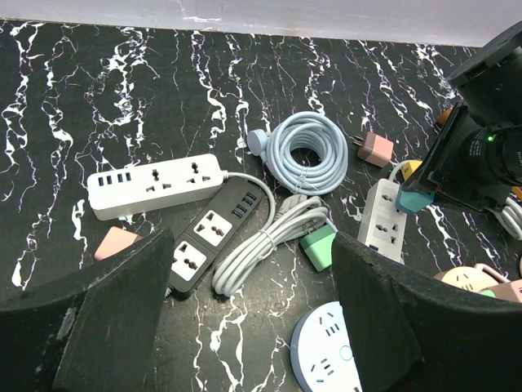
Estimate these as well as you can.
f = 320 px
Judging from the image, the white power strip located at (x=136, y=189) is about 16.0 cm long.
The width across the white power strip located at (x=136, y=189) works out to 5.6 cm.
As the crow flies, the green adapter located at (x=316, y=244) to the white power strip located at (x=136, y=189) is 22.6 cm.
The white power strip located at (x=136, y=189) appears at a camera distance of 37.9 cm.
